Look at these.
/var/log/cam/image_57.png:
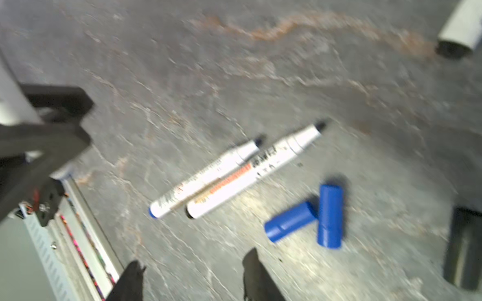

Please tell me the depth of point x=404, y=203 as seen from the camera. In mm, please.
174
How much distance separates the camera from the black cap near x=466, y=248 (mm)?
154
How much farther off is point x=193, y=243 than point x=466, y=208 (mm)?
82
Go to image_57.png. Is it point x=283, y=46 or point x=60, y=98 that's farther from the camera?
point x=283, y=46
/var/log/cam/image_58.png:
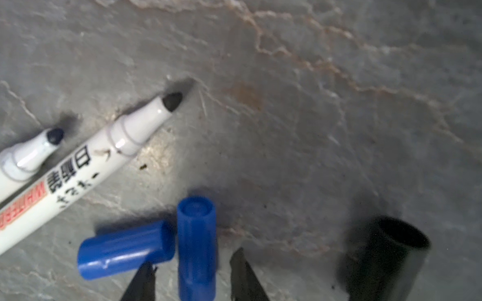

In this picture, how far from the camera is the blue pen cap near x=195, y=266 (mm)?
93
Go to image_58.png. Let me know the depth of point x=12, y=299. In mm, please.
121
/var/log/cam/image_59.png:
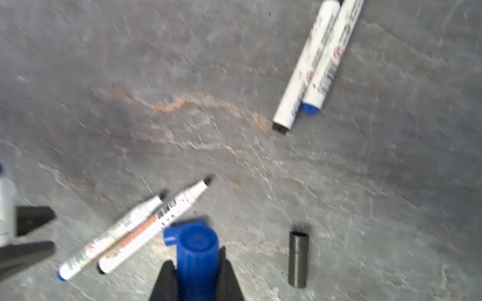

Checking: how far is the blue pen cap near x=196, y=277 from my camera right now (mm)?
83
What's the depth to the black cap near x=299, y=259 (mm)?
215
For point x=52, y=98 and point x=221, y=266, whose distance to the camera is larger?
point x=52, y=98
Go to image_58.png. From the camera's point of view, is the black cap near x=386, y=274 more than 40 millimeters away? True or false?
True
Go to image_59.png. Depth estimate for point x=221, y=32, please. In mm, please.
237
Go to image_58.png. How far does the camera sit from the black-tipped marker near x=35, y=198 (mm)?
85
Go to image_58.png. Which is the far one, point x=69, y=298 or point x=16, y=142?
point x=69, y=298
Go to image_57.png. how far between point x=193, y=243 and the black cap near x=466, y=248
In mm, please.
174
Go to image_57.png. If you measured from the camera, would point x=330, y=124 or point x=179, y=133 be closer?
point x=330, y=124
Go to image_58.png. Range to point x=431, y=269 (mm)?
107
